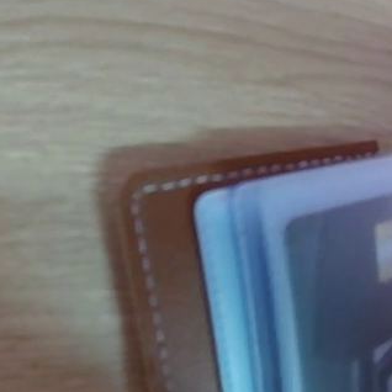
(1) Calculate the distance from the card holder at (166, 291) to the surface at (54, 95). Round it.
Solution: Close to 0.04 m.
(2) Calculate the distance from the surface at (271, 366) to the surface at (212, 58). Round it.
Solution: Close to 0.06 m.
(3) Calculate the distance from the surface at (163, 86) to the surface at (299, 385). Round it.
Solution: Close to 0.06 m.
